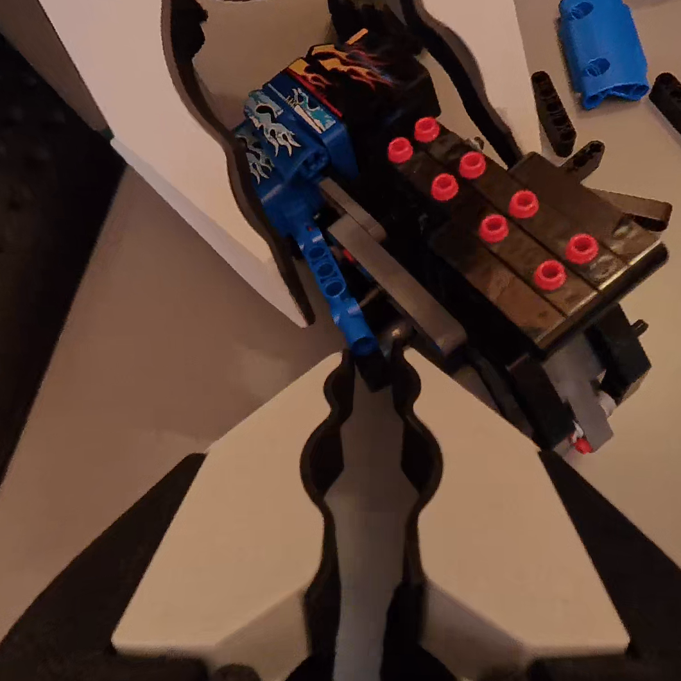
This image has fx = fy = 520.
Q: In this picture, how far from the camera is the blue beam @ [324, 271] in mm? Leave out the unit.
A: 155
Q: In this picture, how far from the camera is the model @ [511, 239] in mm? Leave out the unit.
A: 109
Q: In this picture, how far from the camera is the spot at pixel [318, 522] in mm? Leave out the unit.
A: 77
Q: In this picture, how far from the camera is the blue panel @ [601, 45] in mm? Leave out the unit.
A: 221
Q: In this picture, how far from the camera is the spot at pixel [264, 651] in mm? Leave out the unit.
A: 63
